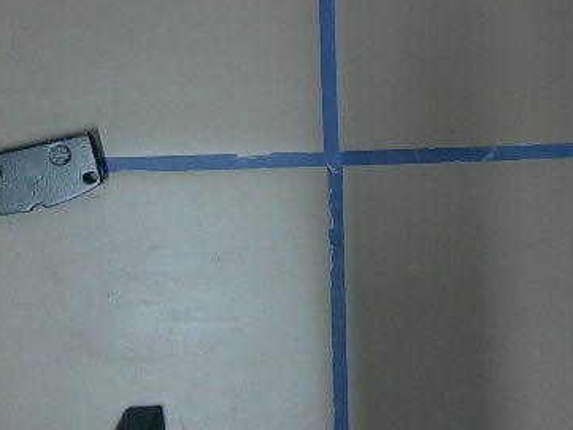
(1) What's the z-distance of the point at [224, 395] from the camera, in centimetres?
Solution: about 51.1 cm
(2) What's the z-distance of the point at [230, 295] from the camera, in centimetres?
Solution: about 50.0 cm
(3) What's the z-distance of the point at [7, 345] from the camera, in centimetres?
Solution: about 51.0 cm
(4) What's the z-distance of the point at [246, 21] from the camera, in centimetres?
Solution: about 47.1 cm
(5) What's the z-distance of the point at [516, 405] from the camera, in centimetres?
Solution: about 50.4 cm
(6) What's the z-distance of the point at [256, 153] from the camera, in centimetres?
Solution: about 48.4 cm
